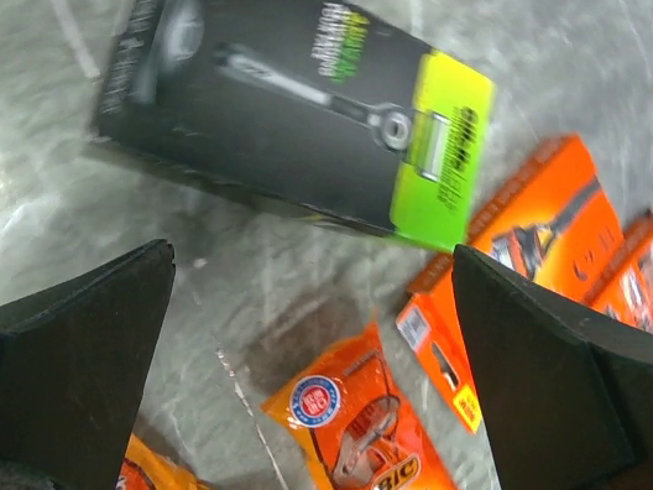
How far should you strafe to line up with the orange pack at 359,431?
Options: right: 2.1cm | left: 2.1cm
right: 2.1cm
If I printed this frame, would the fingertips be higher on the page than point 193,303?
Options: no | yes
yes
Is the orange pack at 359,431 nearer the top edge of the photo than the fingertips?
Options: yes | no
no
